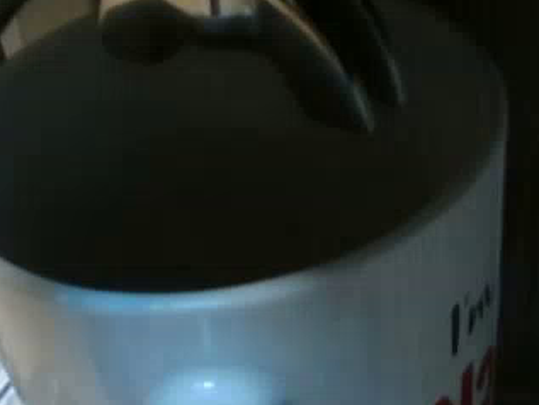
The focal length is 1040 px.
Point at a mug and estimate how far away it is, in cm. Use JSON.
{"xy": [237, 296], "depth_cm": 11.9}
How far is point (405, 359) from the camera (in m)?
0.13
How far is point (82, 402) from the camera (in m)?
0.14
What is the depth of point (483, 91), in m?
0.14
